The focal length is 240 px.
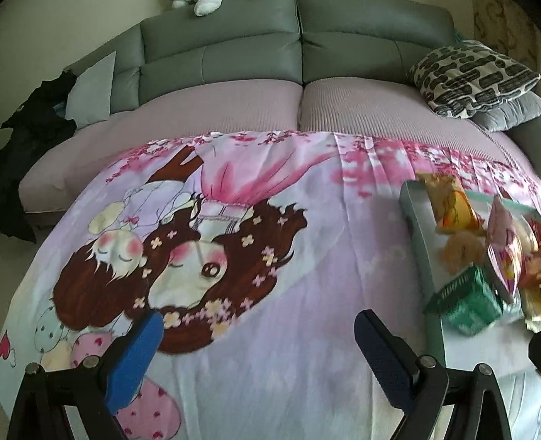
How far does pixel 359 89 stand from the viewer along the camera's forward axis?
1.995 feet

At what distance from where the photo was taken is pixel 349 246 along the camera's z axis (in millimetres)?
225

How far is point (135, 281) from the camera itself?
215 mm

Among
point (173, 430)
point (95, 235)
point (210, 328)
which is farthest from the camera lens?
point (95, 235)

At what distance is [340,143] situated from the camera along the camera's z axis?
37.3cm

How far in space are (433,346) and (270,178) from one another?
0.872 feet

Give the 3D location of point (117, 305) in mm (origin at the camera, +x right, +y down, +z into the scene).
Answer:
(-156, 84, 193)

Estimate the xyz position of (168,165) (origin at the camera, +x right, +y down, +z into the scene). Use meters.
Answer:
(-0.165, -0.093, 0.360)

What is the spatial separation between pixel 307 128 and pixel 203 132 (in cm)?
22.7

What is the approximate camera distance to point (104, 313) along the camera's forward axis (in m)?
0.19

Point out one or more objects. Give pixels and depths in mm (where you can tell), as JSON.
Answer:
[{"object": "tray", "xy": [419, 226], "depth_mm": 198}, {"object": "pink packet", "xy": [503, 249]}, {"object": "grey sofa", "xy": [297, 57], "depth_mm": 810}]

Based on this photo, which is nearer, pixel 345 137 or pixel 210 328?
pixel 210 328

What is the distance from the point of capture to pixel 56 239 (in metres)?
0.27

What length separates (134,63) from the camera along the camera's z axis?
89.0 centimetres

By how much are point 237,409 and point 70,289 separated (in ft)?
0.79

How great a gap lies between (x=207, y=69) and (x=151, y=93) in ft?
1.04

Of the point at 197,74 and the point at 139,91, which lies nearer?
the point at 197,74

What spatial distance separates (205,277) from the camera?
0.21m
